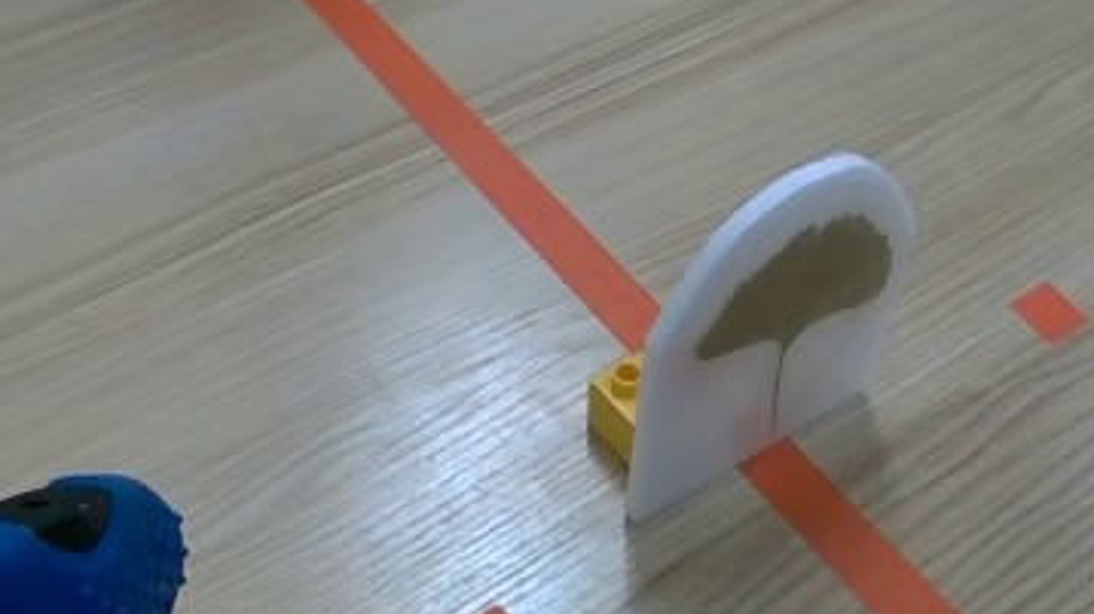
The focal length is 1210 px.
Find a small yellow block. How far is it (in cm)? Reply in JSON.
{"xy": [615, 386], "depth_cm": 34.0}
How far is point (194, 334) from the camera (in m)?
0.372
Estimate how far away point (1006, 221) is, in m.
0.412
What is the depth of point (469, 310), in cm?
38.1
